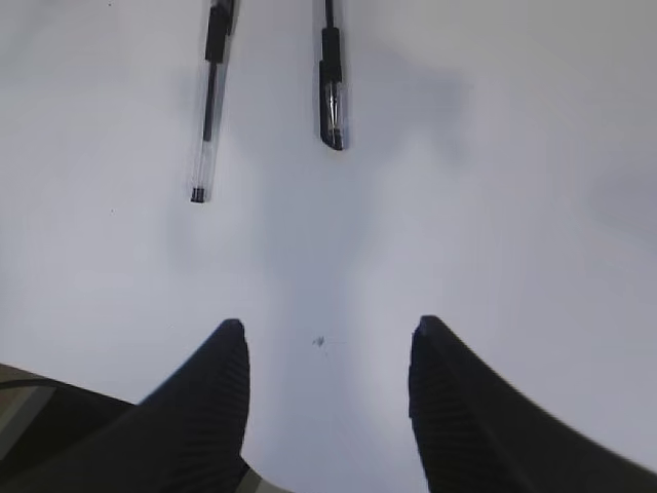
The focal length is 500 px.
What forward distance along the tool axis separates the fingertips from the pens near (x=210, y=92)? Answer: 20.8 cm
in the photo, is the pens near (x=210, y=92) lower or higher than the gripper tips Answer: higher
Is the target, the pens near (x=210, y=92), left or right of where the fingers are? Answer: left
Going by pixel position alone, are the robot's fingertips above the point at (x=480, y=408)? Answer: yes
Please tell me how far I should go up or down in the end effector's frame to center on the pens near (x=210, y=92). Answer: up: 2.2 cm
